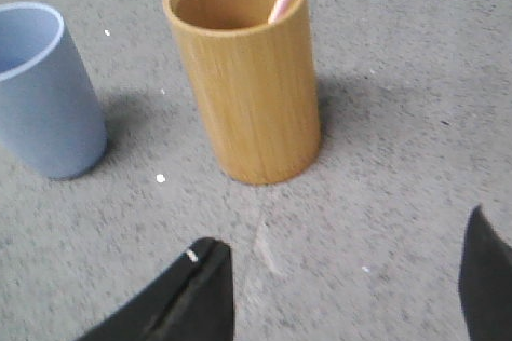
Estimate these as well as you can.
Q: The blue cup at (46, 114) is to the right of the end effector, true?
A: No
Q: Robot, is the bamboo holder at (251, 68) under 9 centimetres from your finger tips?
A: No
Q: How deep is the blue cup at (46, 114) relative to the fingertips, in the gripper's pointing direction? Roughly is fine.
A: Approximately 22 centimetres.
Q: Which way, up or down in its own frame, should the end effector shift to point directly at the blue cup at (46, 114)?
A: Down.
